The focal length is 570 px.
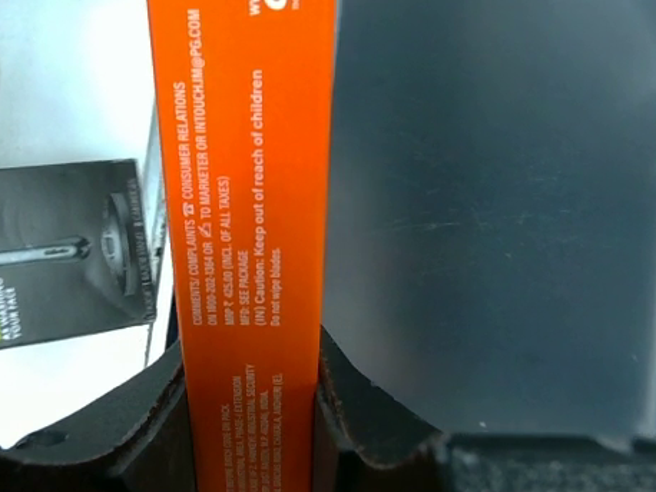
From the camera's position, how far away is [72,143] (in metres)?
0.353

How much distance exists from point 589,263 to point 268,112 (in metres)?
0.548

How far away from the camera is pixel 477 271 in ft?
1.637

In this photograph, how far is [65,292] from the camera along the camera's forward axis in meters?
0.299

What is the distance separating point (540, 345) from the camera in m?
0.528

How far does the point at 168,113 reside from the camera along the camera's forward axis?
0.255 feet

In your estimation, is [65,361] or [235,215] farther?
[65,361]

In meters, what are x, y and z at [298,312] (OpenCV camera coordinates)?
(-0.005, 0.011, 0.093)

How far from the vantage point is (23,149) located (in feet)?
1.115

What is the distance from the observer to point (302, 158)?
82 millimetres

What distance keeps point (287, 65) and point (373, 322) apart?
1.263ft

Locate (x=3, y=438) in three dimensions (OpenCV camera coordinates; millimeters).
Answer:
(-201, 120, 328)

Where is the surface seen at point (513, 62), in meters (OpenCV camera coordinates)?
(0.166, -0.165, 0.527)

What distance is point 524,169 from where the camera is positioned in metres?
0.528

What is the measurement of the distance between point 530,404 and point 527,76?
298 mm

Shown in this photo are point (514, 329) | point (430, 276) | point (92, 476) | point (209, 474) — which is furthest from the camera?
point (514, 329)

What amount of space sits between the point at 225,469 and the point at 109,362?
0.929 ft

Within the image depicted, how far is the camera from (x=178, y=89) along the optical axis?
7.6cm

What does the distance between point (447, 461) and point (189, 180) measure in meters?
0.060

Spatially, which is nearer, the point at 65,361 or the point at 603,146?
the point at 65,361

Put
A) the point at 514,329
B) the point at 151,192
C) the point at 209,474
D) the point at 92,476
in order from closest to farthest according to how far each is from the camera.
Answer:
1. the point at 92,476
2. the point at 209,474
3. the point at 151,192
4. the point at 514,329

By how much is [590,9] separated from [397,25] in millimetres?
230

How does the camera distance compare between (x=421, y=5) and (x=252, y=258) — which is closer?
(x=252, y=258)
